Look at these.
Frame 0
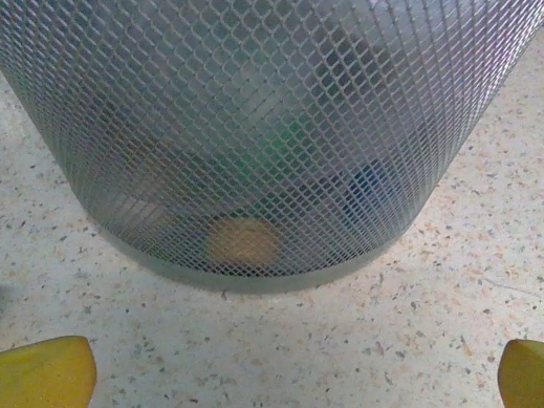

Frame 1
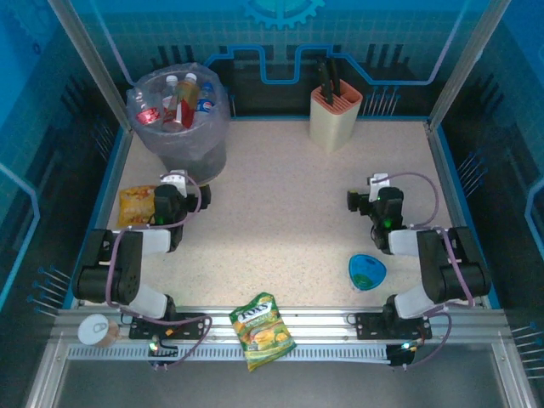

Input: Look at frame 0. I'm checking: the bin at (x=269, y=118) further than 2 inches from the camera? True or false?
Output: true
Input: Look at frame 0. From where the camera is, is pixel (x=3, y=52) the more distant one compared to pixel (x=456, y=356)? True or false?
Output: false
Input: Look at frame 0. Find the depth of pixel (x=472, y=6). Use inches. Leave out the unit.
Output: 3.5
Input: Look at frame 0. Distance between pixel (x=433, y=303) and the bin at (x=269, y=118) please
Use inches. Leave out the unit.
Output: 5.4
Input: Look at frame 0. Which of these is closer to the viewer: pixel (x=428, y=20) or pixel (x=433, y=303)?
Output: pixel (x=428, y=20)
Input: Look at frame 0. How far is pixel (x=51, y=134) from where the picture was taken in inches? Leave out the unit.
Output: 5.3
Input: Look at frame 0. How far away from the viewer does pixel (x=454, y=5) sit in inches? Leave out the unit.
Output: 3.5
